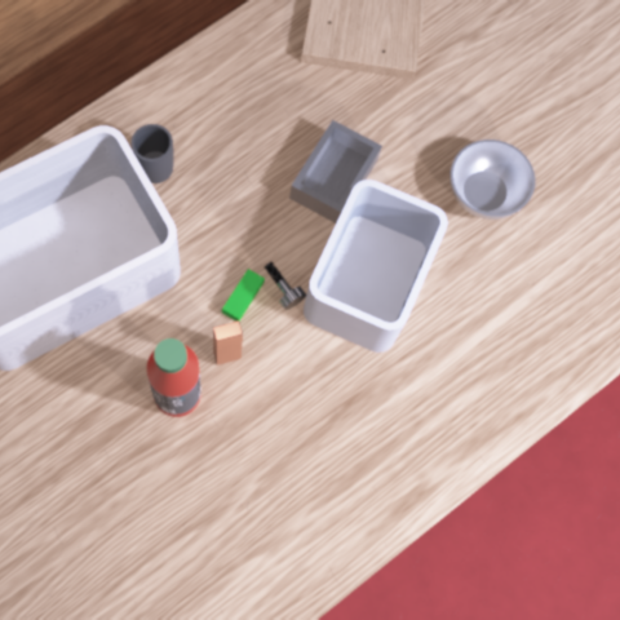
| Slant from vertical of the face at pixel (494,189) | 90° |
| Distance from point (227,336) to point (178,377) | 7.8 cm |
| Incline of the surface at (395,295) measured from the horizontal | 0° |
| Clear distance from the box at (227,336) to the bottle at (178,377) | 2.7 cm |
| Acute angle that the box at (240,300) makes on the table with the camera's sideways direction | 60° |
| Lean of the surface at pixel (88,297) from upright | 1° |
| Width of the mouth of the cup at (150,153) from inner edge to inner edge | 3.9 cm |
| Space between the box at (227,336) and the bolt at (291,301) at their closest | 6.3 cm |
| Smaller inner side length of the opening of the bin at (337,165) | 4.9 cm |
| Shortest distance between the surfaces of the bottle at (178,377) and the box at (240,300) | 7.6 cm |
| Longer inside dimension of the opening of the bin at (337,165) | 8.0 cm |
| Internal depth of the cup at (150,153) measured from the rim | 5.7 cm |
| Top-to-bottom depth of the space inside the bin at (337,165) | 2.8 cm |
